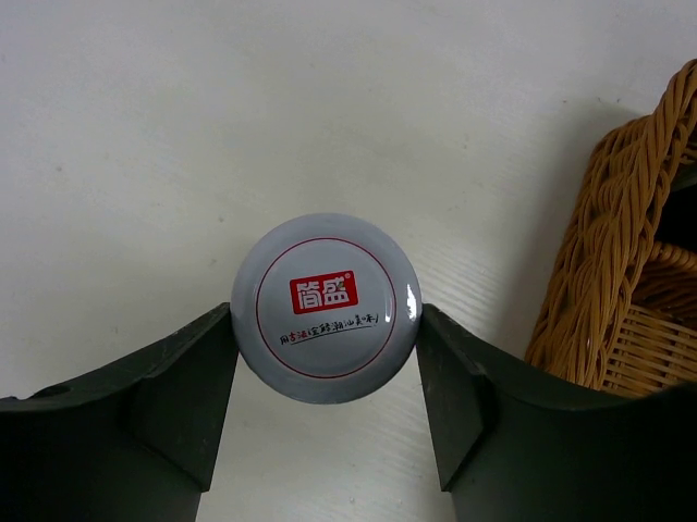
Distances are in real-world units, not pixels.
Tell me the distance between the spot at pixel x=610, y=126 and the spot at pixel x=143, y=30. 0.281 metres
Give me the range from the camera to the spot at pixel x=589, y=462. 0.050 metres
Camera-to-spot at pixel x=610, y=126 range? 0.244 metres
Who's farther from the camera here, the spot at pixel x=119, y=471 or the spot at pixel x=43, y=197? the spot at pixel x=43, y=197
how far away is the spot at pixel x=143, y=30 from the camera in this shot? 0.251 metres
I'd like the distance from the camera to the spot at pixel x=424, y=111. 0.245 metres
